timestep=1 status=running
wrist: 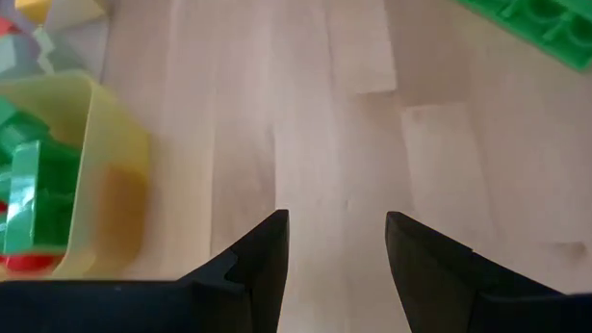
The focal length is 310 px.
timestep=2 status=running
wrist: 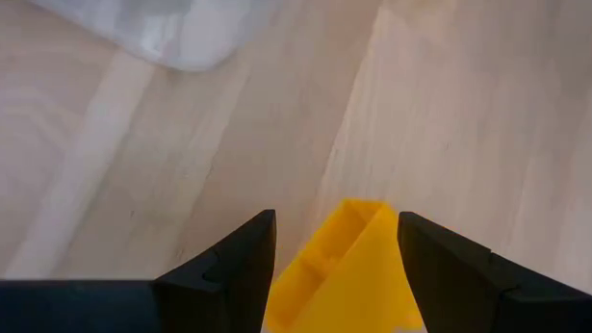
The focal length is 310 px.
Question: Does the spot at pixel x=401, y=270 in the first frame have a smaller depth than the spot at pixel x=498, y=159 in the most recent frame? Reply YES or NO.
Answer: YES

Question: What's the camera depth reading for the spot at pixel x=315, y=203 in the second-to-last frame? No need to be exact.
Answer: around 21 centimetres

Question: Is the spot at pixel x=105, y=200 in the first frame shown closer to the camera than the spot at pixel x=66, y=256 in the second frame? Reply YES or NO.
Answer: NO

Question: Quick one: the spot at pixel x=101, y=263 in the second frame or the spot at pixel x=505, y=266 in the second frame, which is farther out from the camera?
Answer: the spot at pixel x=101, y=263 in the second frame

